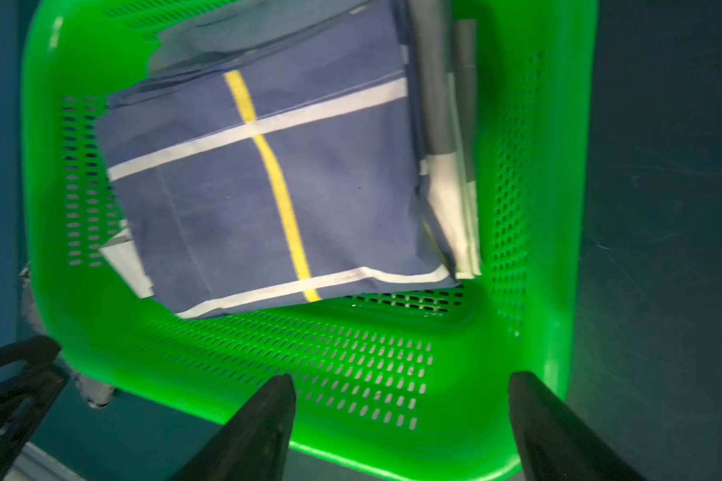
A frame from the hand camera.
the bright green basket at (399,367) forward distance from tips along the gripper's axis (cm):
8
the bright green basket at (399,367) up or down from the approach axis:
down
